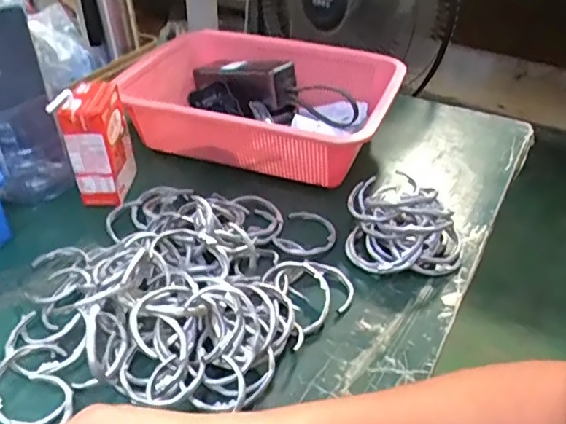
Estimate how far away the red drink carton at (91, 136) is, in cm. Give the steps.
Endpoints: (76, 86), (122, 202)
Actual size: about 12.4 cm
Apparent size = sqrt((122 - 76)^2 + (202 - 86)^2) = 125 px
Focal length: about 550 px
Depth = focal length * actual size / apparent size = 550 * 12.4 / 125 = 54.6 cm
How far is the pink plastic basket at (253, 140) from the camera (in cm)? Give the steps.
Endpoints: (120, 75), (378, 129)
Actual size: about 30.7 cm
Apparent size = sqrt((378 - 120)^2 + (129 - 75)^2) = 264 px
Depth = focal length * actual size / apparent size = 550 * 30.7 / 264 = 64.0 cm
